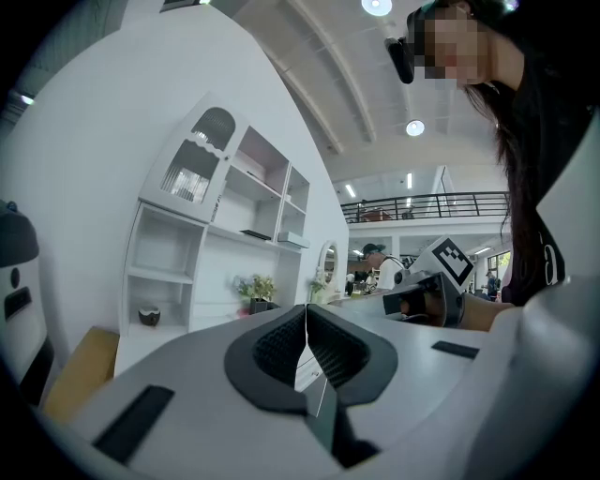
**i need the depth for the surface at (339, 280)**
235.1 cm

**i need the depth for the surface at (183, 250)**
63.9 cm

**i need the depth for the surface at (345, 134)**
468.9 cm

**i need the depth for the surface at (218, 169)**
57.5 cm

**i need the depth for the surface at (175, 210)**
43.8 cm

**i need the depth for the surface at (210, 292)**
74.2 cm

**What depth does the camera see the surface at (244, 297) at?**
93.0 cm

